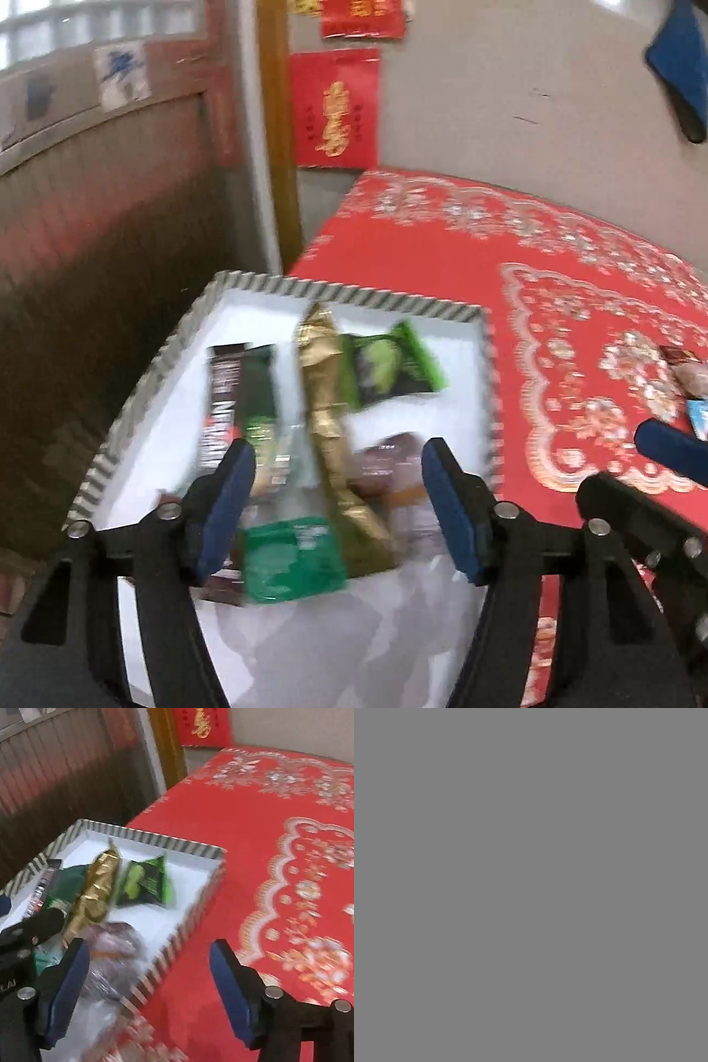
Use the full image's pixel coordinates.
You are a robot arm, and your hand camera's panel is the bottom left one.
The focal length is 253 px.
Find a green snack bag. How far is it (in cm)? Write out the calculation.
Pixel: (148, 883)
Opposite edges: (118, 888), (169, 879)
Size in the image = √((169 − 118)² + (888 − 879)²) = 52 px
Physical size ≈ 5.5 cm
Depth = focal length × physical size / size in the image = 253 × 5.5 / 52 = 26.8 cm
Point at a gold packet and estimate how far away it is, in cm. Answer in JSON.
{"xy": [98, 891], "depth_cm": 25.7}
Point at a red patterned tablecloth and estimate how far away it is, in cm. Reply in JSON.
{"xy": [326, 883], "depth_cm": 22.7}
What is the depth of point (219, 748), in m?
0.628
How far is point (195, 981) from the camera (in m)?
0.198
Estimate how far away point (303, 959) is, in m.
0.182
